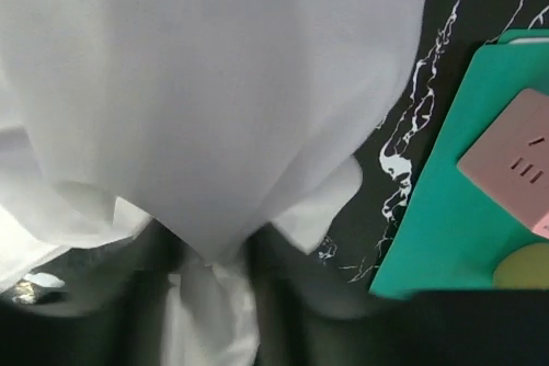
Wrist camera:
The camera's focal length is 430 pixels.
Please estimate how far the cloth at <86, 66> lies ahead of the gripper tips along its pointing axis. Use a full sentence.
The cloth at <86, 66> lies ahead of the gripper tips, along the gripper axis, by 0.03 m.

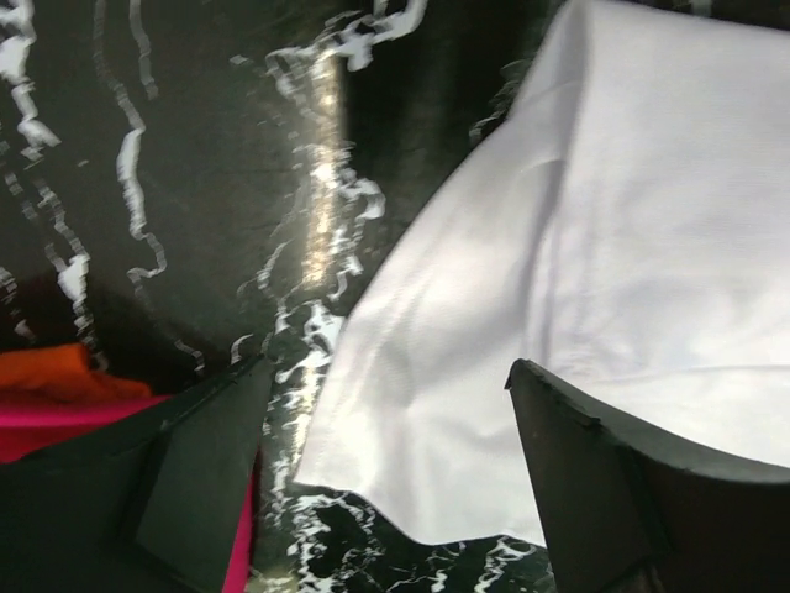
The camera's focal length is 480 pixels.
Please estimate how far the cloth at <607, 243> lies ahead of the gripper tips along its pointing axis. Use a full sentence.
The cloth at <607, 243> lies ahead of the gripper tips, along the gripper axis, by 0.05 m.

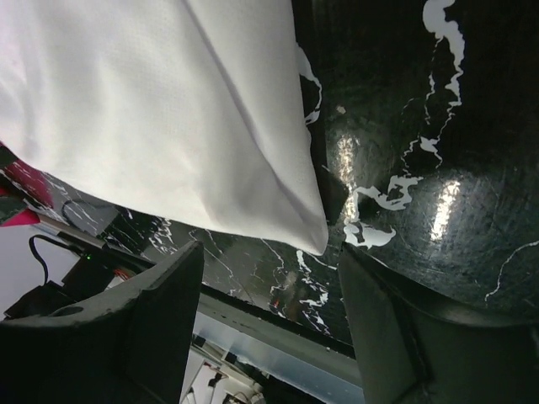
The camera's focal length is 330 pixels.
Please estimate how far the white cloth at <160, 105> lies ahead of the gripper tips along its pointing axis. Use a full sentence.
The white cloth at <160, 105> lies ahead of the gripper tips, along the gripper axis, by 0.02 m.

